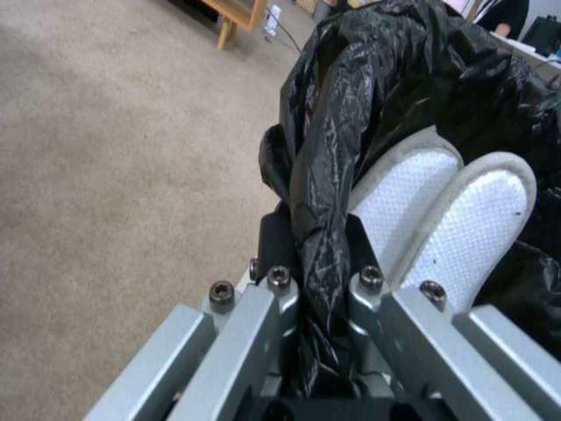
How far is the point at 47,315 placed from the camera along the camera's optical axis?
49.5 centimetres

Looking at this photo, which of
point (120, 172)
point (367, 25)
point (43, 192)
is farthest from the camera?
point (120, 172)

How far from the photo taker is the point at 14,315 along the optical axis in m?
0.475

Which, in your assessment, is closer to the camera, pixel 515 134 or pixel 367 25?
pixel 367 25

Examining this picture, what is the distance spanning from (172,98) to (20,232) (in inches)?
25.55

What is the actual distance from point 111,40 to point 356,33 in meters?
1.314

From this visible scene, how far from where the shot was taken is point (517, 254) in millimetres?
205

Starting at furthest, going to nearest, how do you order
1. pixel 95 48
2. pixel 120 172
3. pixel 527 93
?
pixel 95 48 > pixel 120 172 > pixel 527 93

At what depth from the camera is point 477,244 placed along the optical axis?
19.7 cm

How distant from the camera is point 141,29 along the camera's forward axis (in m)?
1.319

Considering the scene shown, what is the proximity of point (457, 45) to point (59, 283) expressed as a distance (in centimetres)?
66.1

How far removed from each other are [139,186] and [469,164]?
764mm

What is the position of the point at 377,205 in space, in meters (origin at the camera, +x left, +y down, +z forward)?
(-0.065, -0.003, 0.190)

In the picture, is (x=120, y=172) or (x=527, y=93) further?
(x=120, y=172)

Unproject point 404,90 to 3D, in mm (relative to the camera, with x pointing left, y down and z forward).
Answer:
(-74, -53, 168)

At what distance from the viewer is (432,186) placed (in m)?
0.189

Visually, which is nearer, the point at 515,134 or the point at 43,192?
the point at 515,134

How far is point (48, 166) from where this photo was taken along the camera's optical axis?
67.0 cm

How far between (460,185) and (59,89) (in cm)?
105.3

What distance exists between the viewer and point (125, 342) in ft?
1.728

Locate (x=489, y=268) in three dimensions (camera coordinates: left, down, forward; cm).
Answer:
(-14.7, 3.0, 19.8)

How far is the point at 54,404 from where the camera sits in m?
0.432

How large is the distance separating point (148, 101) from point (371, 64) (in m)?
1.044
